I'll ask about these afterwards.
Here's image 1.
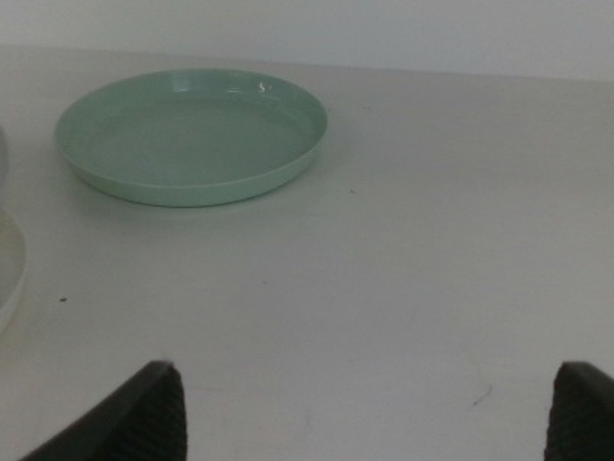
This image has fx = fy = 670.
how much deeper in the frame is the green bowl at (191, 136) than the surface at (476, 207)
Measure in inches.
My estimate is 2.7 inches.
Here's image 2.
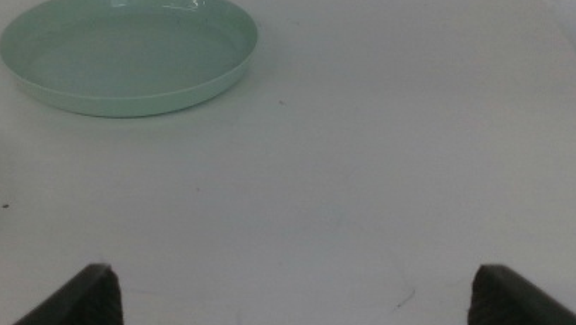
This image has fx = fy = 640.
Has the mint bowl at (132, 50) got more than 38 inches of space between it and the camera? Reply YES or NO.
NO
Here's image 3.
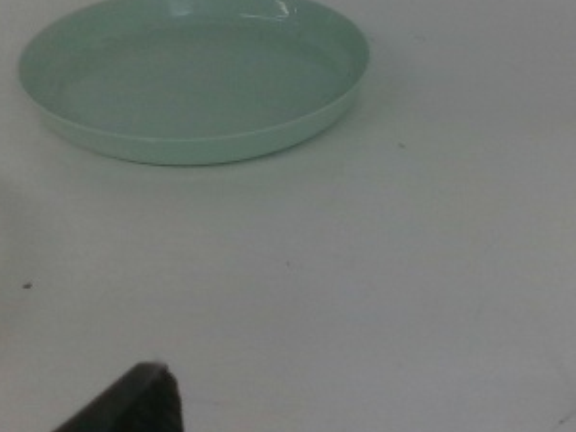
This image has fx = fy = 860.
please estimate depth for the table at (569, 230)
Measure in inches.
Depth: 14.7 inches.
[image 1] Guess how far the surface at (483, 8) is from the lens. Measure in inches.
Close to 22.5 inches.
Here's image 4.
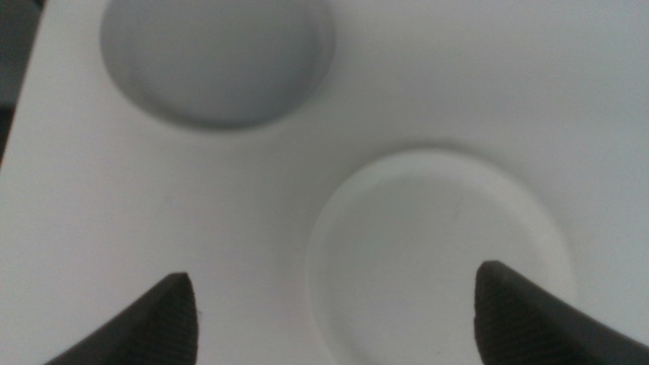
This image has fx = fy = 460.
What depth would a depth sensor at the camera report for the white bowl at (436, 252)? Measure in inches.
Roughly 13.6 inches from the viewpoint.
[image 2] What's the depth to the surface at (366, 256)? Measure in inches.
Depth: 12.8 inches.
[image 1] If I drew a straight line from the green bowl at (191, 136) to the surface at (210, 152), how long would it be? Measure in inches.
Around 1.2 inches, point to point.
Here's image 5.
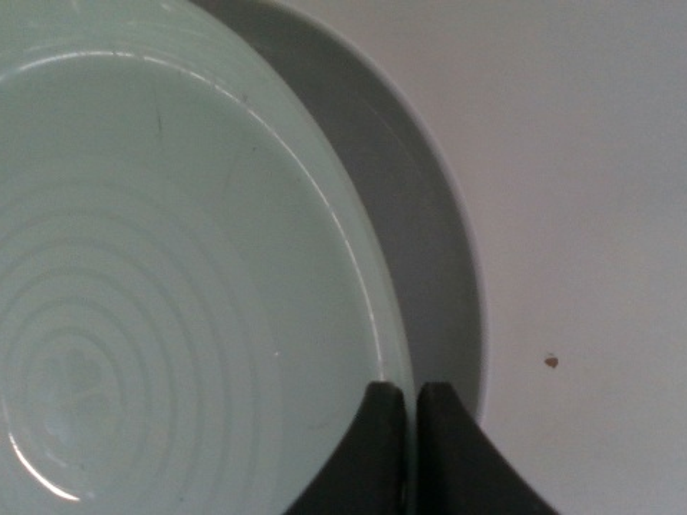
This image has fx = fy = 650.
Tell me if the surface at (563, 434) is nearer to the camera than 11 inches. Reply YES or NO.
YES
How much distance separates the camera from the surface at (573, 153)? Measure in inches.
Its depth is about 6.4 inches.
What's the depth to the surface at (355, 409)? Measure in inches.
Roughly 5.5 inches.
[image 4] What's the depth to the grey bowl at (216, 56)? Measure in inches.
The camera is 15.3 inches from the grey bowl at (216, 56).
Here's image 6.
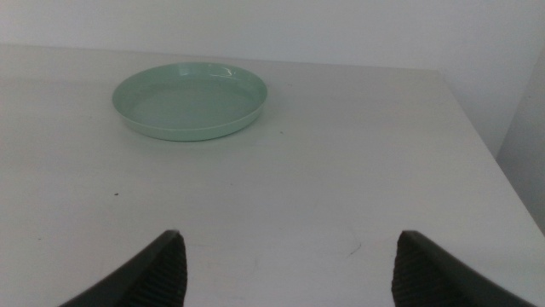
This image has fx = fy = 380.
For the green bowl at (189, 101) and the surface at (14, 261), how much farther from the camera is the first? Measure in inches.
Roughly 8.2 inches farther from the camera.
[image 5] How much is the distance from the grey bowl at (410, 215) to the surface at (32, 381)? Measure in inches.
Close to 4.0 inches.
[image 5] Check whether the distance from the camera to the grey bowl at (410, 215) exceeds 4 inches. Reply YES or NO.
YES
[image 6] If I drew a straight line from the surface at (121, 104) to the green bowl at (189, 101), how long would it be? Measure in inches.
~3.2 inches
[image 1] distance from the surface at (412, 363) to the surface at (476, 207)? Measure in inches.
5.7 inches
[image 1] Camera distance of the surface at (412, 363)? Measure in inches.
It's about 12.4 inches away.
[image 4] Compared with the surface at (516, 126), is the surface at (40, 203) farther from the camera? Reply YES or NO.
NO
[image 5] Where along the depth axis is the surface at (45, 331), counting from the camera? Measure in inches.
6.2 inches.
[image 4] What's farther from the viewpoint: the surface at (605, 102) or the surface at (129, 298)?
The more distant is the surface at (605, 102).
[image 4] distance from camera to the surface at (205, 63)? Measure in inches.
Somewhere near 15.2 inches.
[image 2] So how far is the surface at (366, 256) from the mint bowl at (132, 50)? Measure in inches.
Straight line: 10.2 inches.
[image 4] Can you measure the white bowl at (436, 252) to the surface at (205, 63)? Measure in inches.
That's roughly 9.5 inches.
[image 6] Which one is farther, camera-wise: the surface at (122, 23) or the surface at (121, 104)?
The surface at (122, 23) is the farther one.
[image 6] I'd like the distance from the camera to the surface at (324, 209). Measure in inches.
Around 13.3 inches.
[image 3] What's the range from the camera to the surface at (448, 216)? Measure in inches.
I'd say 15.1 inches.
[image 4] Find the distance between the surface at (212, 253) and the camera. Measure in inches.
The camera is 13.2 inches from the surface at (212, 253).
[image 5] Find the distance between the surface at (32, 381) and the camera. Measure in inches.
Estimated at 6.3 inches.
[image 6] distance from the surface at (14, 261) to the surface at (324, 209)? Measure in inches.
Approximately 9.5 inches.
